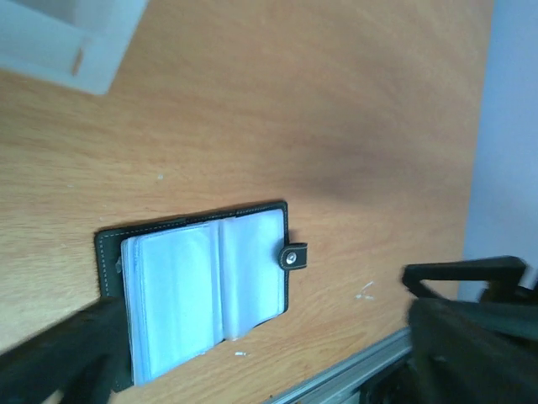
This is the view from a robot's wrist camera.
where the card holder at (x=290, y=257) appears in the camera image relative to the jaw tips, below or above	above
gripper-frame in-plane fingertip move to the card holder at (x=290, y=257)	0.017 meters right and 0.093 meters down
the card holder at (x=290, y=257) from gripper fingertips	0.185 meters
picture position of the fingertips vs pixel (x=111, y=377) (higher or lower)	higher
